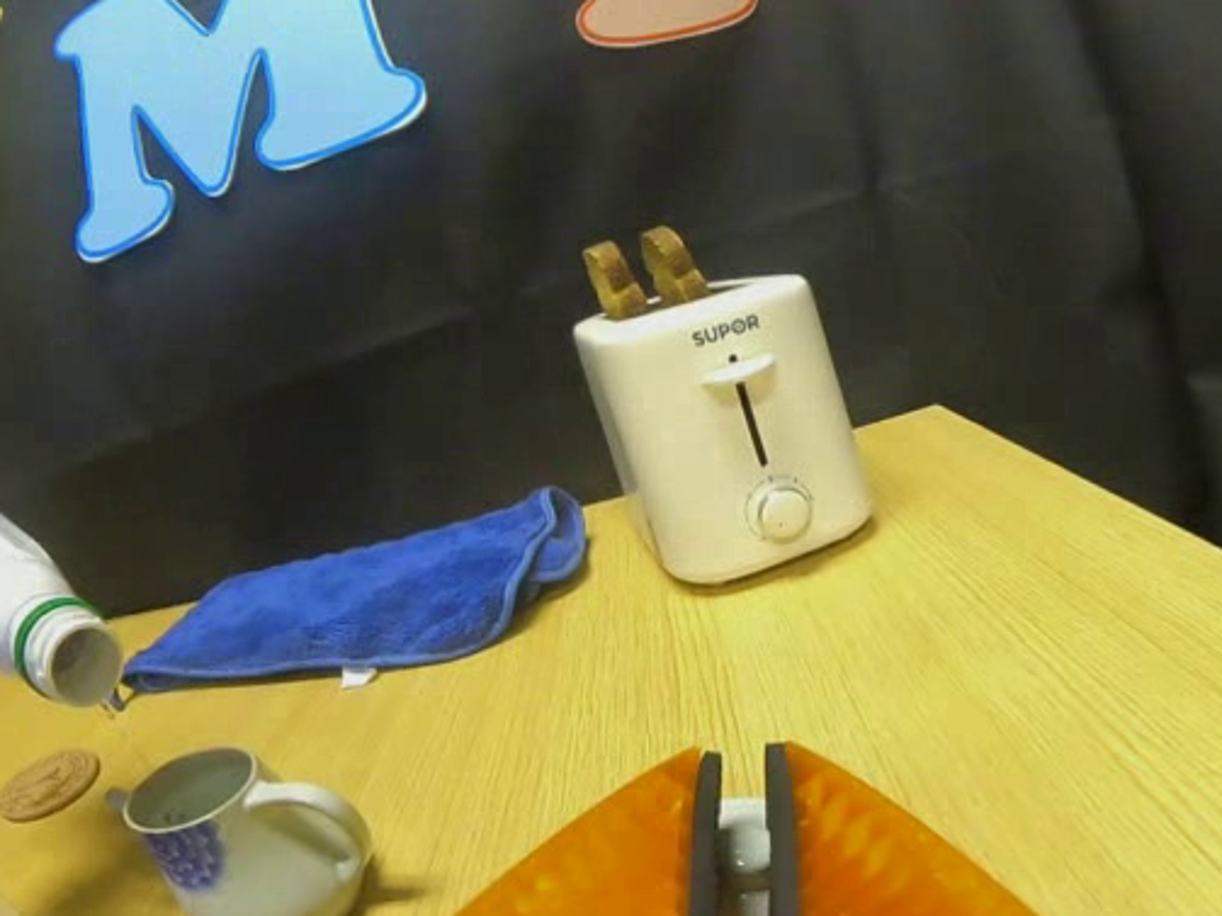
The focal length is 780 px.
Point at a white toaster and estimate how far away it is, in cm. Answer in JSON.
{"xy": [708, 370], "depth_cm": 39.5}
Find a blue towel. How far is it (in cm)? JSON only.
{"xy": [406, 601], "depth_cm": 43.9}
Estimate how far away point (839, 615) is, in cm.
35.1
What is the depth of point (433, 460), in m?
0.65
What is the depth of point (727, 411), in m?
0.40
